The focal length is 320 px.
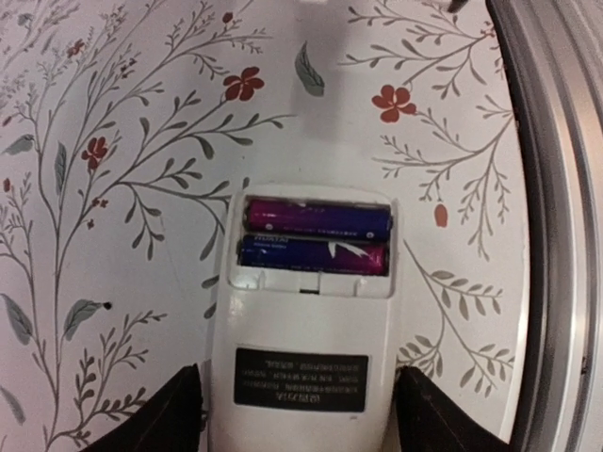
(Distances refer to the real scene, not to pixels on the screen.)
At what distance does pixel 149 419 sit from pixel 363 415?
0.057 metres

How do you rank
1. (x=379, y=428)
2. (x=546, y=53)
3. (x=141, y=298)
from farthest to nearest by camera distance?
(x=546, y=53) > (x=141, y=298) > (x=379, y=428)

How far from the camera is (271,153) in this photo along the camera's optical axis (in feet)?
0.384

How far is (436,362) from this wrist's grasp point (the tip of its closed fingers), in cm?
4.7

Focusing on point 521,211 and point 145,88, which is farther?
point 145,88

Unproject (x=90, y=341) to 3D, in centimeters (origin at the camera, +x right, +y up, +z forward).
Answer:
(-8.2, -4.7, 10.3)

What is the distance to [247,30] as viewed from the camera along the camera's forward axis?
0.134 m

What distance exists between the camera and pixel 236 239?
0.096 meters

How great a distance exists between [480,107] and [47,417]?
0.237 m

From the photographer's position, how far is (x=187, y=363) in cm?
10.0

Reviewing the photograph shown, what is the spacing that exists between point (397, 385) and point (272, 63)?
135 mm

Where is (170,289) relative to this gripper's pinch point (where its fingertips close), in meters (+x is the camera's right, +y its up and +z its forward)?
(-0.046, 0.028, 0.013)

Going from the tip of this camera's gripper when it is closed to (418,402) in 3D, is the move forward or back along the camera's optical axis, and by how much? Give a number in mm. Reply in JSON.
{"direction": "back", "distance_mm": 19}

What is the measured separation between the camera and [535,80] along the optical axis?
0.125 metres

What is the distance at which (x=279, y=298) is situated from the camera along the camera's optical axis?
8.8cm

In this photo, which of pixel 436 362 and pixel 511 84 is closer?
pixel 436 362

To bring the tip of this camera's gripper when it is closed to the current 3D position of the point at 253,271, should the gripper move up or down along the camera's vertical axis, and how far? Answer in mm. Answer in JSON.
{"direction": "up", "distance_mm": 37}

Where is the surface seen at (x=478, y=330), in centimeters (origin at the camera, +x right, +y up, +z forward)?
(6.4, -3.9, 9.8)

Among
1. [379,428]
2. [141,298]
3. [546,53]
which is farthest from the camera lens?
[546,53]

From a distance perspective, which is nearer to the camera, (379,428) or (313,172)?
(379,428)

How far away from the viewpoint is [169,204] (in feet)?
0.376

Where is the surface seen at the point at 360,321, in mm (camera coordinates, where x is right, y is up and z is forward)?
(17, -28, 85)

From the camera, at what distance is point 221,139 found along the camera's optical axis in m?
0.120

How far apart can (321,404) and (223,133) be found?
0.101 metres

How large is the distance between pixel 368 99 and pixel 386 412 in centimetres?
11.3

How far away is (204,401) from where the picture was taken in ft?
0.316

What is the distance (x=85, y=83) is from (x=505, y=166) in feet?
0.675
